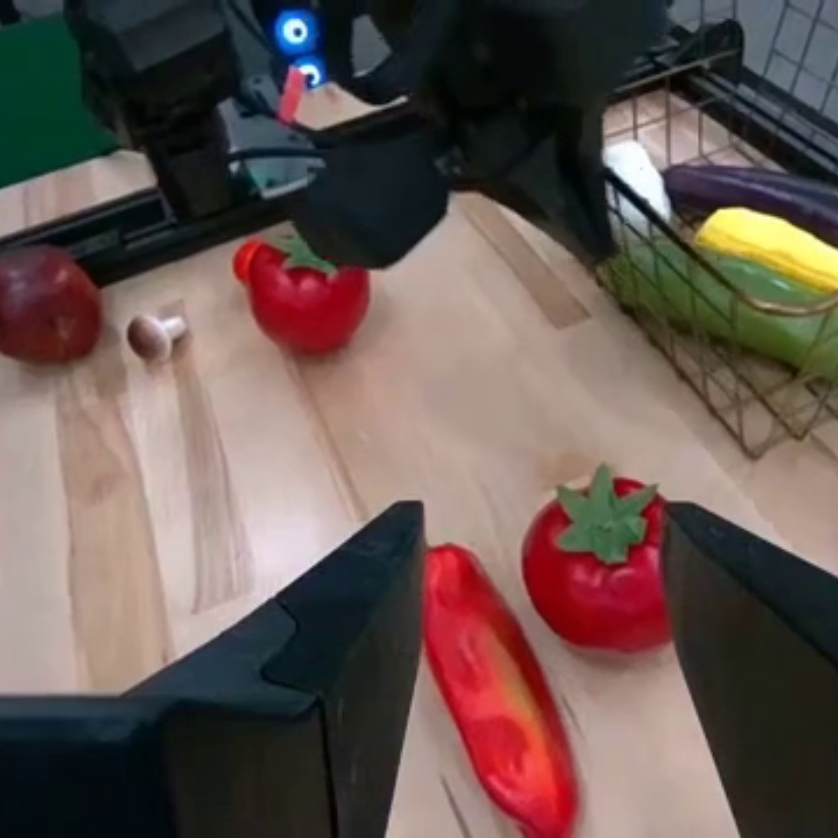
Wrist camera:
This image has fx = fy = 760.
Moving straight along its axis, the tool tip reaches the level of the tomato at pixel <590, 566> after 14.0 centimetres.
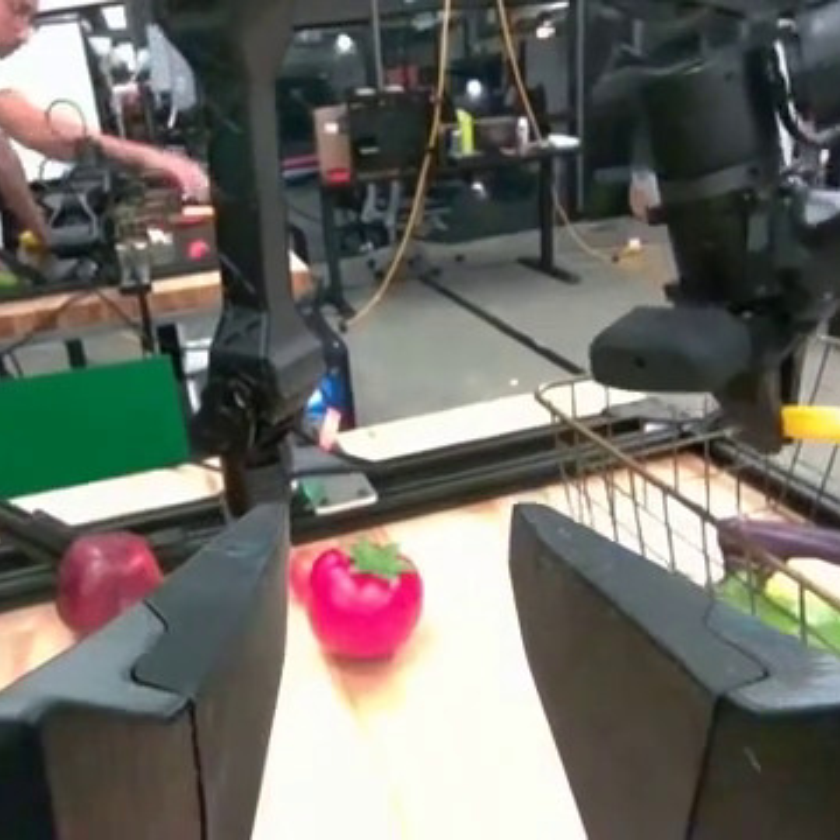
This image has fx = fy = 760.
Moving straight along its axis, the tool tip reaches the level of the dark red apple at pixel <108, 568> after 31.6 centimetres.
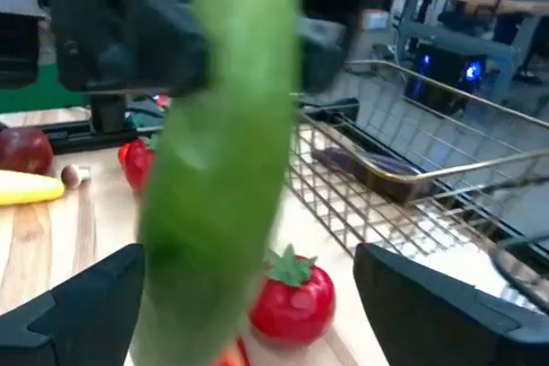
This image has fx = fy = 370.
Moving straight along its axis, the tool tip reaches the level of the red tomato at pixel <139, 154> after 32.0 centimetres.
